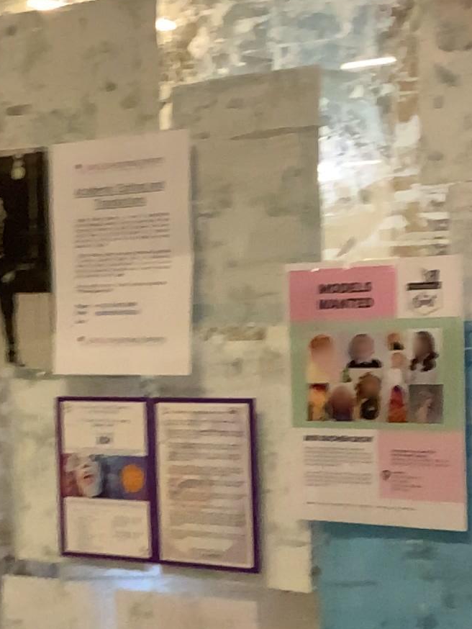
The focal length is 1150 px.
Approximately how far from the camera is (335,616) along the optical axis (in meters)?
1.33

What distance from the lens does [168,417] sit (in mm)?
1411

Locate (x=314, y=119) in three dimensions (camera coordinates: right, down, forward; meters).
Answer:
(0.09, -0.22, 1.34)

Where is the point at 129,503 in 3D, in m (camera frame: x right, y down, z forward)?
(-0.13, 0.24, 1.45)

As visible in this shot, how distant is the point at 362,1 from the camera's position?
4.30ft

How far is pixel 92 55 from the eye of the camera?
1494 millimetres

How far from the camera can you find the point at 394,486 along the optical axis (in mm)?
1266

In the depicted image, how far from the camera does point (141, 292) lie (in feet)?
4.68

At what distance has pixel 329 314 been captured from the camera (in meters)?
1.30

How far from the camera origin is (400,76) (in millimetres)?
1287

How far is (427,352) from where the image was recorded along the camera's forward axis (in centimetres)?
125

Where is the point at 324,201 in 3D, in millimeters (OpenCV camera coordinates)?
(101, -129, 1326)
